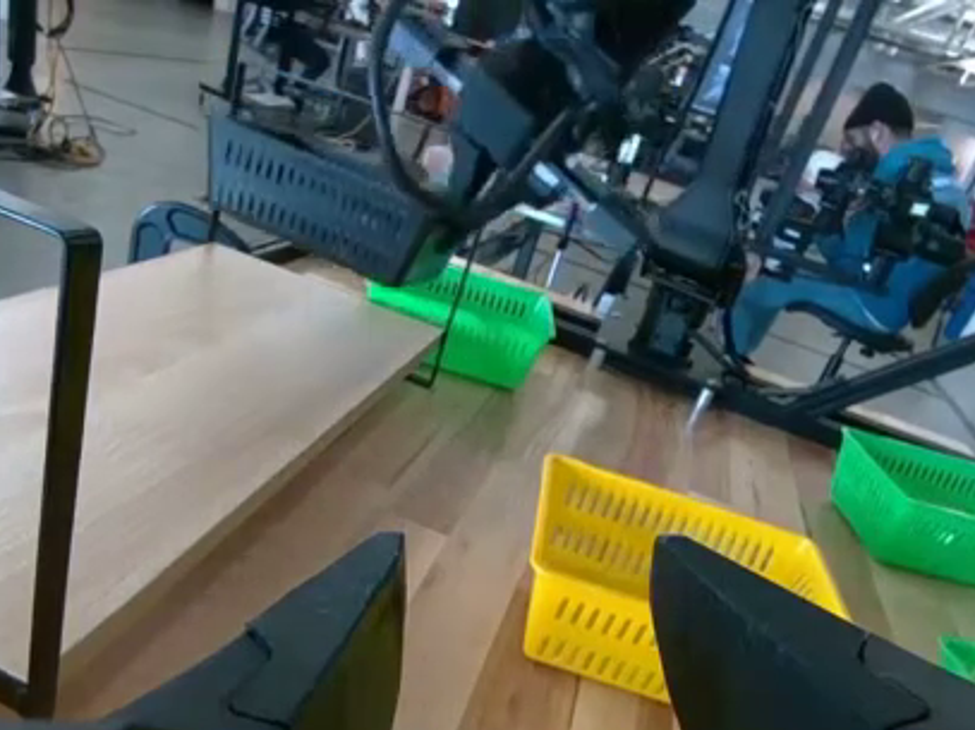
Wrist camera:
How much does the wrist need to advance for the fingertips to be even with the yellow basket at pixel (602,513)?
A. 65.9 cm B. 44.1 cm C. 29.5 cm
C.
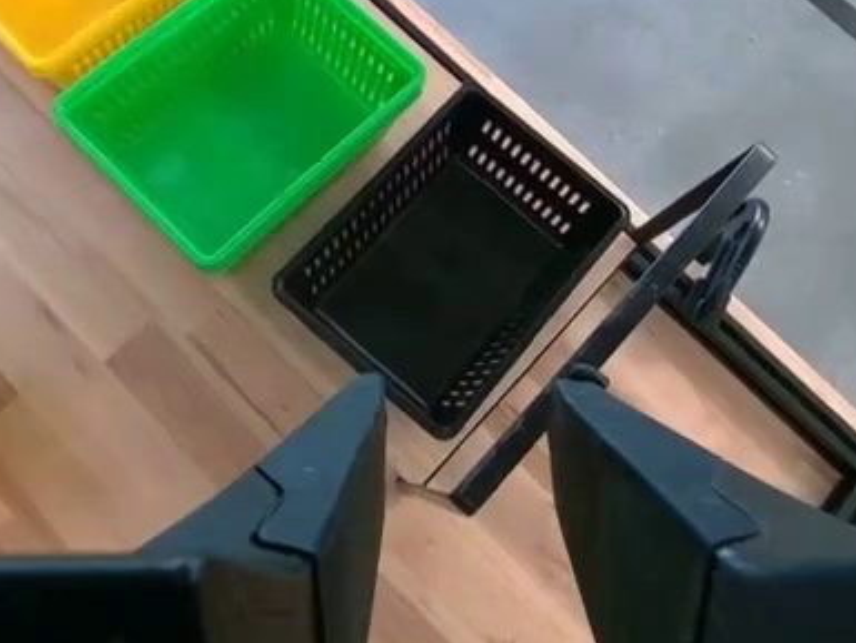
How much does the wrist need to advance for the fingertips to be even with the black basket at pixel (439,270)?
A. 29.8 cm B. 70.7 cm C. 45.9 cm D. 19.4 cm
A.
